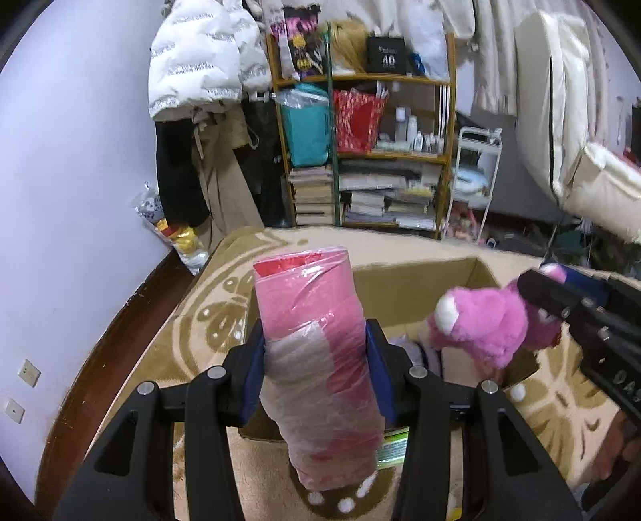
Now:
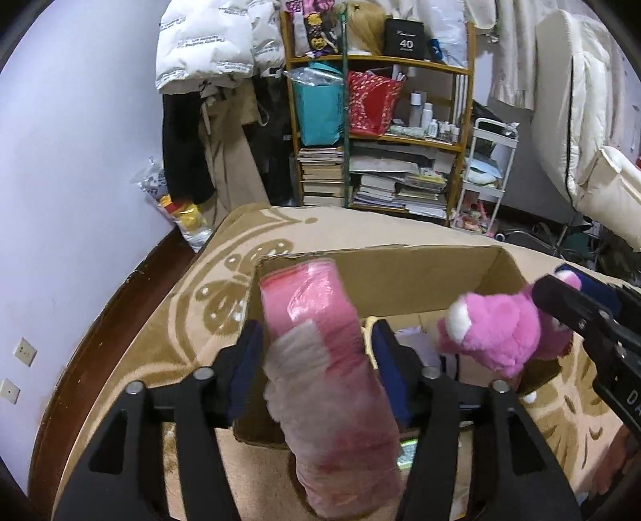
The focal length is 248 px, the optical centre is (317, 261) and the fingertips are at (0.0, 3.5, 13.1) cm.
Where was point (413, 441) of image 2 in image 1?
[401, 439]
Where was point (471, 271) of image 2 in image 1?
[454, 281]
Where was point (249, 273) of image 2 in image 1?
[246, 294]
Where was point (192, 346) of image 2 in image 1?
[196, 364]
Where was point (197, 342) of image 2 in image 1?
[201, 361]
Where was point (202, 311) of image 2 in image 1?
[205, 331]
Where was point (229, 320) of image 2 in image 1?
[230, 339]
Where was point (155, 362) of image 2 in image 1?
[162, 379]
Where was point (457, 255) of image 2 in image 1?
[440, 268]
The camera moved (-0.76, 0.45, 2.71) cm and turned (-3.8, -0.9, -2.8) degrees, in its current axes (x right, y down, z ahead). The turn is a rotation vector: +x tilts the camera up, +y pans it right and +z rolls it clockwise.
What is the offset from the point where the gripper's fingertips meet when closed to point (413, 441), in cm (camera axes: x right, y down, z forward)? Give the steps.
In image 1: (401, 439)
Lens distortion: noticeable, but triangulation still works here
With the camera's turn undone = (401, 439) rotated by (3.8, 0.9, 2.8) degrees = (393, 420)
Disparity in y = 420 - 441 = -21 px
Pixels from centre = 420 - 261 = 159 px
Depth = (focal length * move down - pixels from centre * move ahead) / disparity = (248 * 0.45 - 159 * 2.71) / (-21) = (111.6 - 430.89) / (-21) = -319.29 / (-21) = 15.2 cm
Right of the camera: about 7.9 cm
Down from the camera: about 14.8 cm
From the fingertips = (right, down, depth) - fingertips = (7.9, 14.8, 15.2) - (0.0, 3.5, 13.1) = (7.9, 11.3, 2.1) cm
Between the fingers? no
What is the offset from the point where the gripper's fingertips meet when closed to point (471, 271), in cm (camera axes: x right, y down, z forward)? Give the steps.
In image 1: (454, 281)
Lens distortion: too large to triangulate
Depth: about 22.3 cm
Right of the camera: about 16.1 cm
Down from the camera: about 1.0 cm
From the fingertips = (right, down, depth) - fingertips = (16.1, 1.0, 22.3) - (0.0, 3.5, 13.1) = (16.1, -2.5, 9.2) cm
Between the fingers? no
